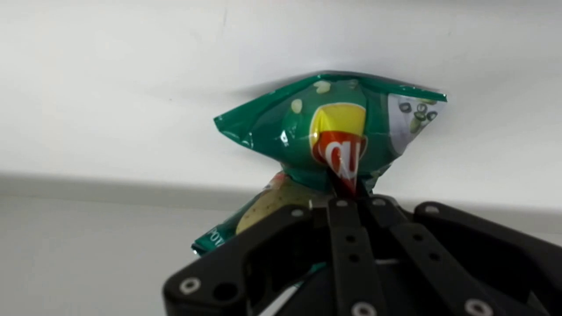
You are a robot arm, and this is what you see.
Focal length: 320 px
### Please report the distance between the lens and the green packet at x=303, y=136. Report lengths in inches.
6

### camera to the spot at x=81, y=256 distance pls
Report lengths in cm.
39

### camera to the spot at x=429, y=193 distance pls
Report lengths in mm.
306

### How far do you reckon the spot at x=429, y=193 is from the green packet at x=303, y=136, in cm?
20

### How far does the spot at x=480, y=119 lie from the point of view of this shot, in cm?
21

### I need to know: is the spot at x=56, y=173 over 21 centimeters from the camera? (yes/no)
yes

